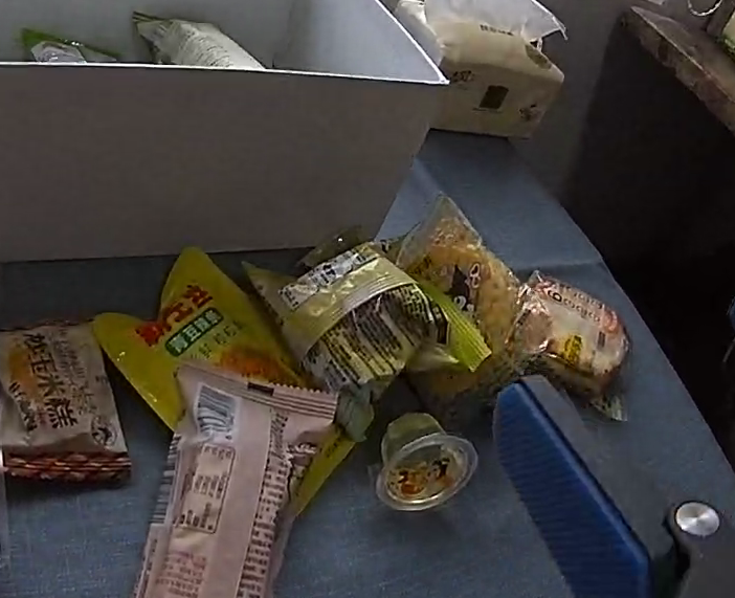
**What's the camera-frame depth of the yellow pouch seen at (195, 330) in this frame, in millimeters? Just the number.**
286

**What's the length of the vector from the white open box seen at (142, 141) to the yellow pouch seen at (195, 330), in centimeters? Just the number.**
8.9

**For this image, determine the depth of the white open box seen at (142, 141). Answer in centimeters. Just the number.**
26.9

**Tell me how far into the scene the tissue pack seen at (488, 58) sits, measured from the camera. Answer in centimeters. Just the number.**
48.9

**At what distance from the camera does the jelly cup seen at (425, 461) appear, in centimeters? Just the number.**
28.2

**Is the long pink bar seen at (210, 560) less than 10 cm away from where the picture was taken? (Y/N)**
N

